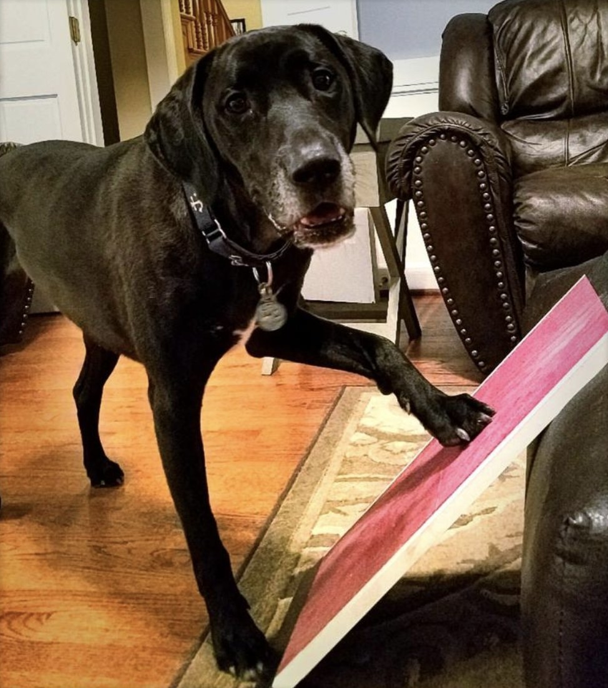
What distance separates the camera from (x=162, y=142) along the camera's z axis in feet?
3.66

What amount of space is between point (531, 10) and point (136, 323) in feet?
7.75

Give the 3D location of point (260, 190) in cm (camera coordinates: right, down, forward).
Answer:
(-6, -22, 106)

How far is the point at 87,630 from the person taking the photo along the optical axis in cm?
122

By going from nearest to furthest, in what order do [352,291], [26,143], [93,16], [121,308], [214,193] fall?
[214,193] → [121,308] → [352,291] → [26,143] → [93,16]

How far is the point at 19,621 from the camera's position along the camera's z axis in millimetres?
1263

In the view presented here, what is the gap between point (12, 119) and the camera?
3453 mm

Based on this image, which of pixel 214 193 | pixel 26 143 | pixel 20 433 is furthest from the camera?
pixel 26 143

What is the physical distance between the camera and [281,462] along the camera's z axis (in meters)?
1.78

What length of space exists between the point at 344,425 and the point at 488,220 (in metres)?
0.68

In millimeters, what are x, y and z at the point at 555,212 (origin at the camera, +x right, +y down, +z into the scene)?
(641, -335, 1875)

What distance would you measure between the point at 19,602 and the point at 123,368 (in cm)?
141

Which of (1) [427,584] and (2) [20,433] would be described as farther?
(2) [20,433]

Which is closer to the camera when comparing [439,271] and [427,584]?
[427,584]

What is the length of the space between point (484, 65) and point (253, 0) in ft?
10.1

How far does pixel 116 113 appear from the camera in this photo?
4.75m

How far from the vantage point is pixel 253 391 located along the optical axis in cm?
232

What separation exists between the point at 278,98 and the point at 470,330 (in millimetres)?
1233

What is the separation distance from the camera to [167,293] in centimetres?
110

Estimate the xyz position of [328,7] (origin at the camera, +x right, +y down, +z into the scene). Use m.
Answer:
(0.11, -1.48, 3.23)

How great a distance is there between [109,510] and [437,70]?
2457 millimetres

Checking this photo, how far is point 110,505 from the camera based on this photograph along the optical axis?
165cm

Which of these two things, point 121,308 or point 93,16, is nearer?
point 121,308
